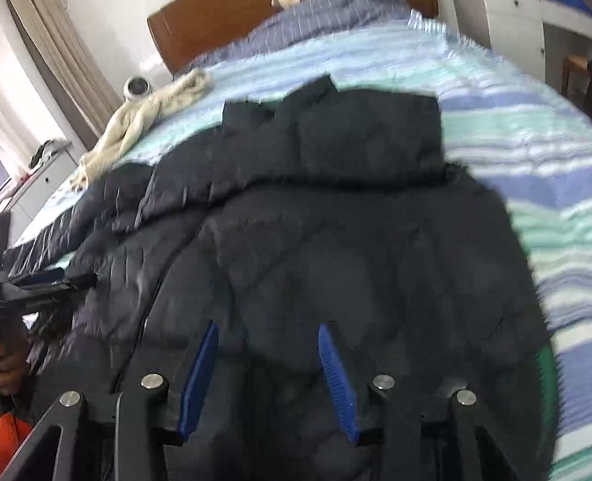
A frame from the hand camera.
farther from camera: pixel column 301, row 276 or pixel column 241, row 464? pixel column 301, row 276
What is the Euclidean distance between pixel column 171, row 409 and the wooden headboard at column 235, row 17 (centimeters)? about 187.1 cm
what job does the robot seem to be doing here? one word Folding
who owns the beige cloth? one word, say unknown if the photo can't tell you Unknown
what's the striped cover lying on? The striped cover is on the bed.
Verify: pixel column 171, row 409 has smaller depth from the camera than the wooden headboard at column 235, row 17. yes
